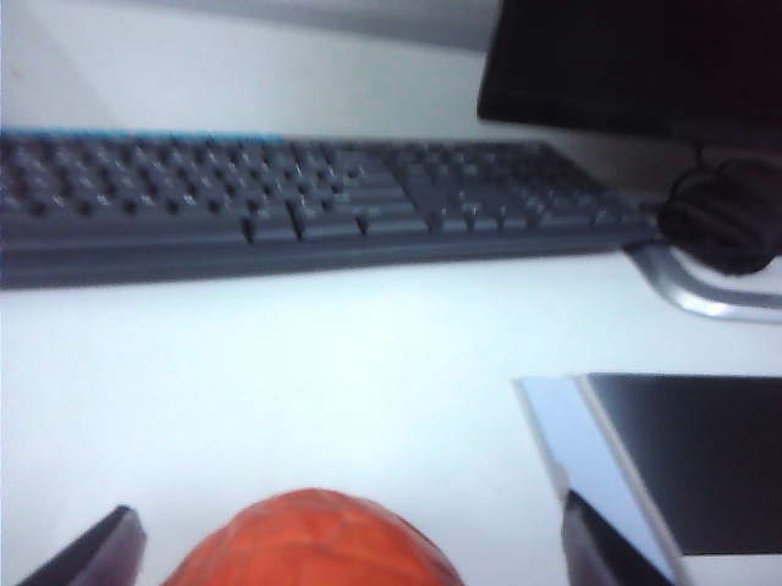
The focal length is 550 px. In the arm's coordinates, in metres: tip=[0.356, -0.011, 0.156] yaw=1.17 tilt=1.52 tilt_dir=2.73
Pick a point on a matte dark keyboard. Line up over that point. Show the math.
Matte dark keyboard: at (293, 203)
Where the gripper would land: (342, 542)
Gap right in the image ≈ -0.044 m
Gap up in the image ≈ 0.213 m
Image right, in the arm's axes = (cos(yaw), sin(yaw)) = (cos(1.17), sin(1.17)) = (0.390, 0.921)
Image up, in the arm's axes = (-sin(yaw), cos(yaw)) = (-0.921, 0.390)
Move = gap right × image right + gap up × image up = -0.044 × (0.390, 0.921) + 0.213 × (-0.921, 0.390) = (-0.213, 0.043) m
New position = tip + move = (0.356, -0.011) + (-0.213, 0.043) = (0.143, 0.032) m
Distance to move = √((-0.213)² + 0.043²) = 0.217 m
Lined up already (within 0.02 m)? 0.217 ≥ 0.02, so no
